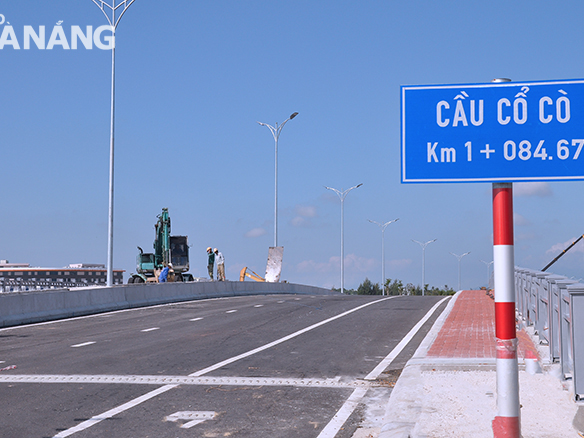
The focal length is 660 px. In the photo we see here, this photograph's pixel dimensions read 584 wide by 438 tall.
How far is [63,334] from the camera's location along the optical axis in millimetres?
15905

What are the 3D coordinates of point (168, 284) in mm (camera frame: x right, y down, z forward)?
(-5465, 2899, 29311)

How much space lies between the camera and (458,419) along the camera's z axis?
260 inches

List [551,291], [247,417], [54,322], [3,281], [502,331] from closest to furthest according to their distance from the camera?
[502,331] < [247,417] < [551,291] < [54,322] < [3,281]

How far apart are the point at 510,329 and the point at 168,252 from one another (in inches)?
1429

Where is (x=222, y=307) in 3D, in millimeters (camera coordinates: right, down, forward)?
(-2571, 3274, 24508)

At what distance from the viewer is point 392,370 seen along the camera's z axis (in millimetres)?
10661

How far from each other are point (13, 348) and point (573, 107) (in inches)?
469

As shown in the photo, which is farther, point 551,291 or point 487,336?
point 487,336

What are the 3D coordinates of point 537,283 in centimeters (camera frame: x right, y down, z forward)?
(463, 122, 1251)

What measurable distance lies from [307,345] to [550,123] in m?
9.15

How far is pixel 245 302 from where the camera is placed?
27447mm

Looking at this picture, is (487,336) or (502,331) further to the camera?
(487,336)

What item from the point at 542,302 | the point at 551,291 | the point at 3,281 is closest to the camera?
the point at 551,291

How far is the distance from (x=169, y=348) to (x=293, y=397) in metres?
4.99

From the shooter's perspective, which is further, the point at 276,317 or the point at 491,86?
the point at 276,317

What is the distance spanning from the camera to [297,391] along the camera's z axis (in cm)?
899

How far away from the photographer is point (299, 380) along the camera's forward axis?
9758mm

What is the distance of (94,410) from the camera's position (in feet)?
25.7

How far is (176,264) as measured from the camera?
41.1 metres

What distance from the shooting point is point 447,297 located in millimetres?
30960

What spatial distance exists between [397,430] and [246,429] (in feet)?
5.51

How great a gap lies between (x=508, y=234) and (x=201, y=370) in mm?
6639
